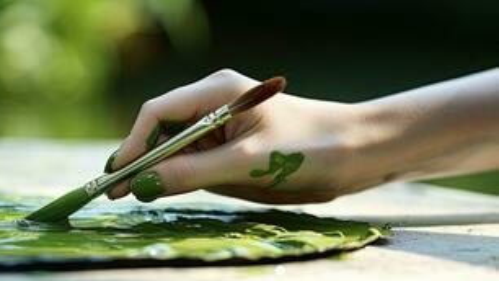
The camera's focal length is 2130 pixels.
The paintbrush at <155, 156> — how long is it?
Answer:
14.7 cm
